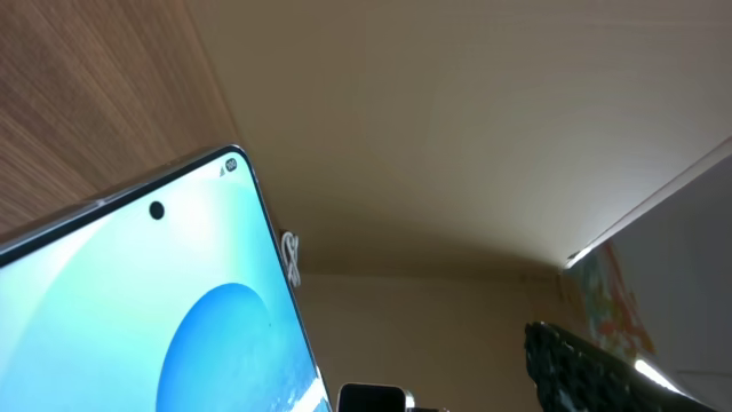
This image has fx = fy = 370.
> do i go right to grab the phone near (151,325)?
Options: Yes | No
No
